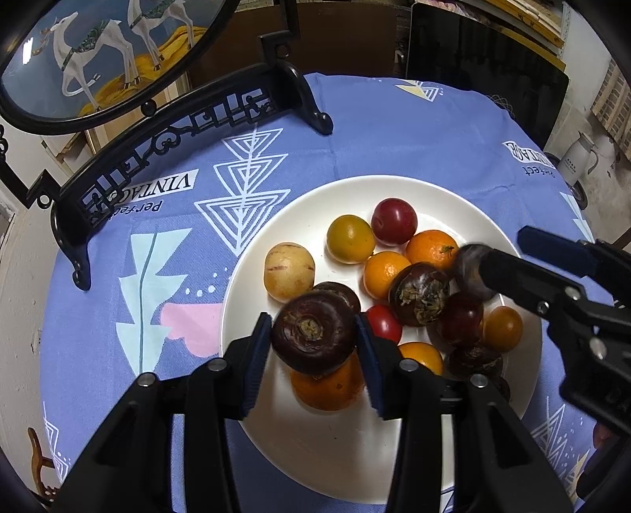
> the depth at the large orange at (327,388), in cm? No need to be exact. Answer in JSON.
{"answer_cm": 12}
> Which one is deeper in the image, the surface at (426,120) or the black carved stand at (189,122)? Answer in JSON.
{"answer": "surface at (426,120)"}
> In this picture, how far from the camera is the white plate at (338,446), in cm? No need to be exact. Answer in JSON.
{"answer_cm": 13}
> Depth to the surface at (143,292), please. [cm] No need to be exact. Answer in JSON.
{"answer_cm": 20}
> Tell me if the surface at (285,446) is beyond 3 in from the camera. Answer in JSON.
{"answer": true}
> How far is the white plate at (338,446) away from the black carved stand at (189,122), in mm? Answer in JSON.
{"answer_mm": 360}
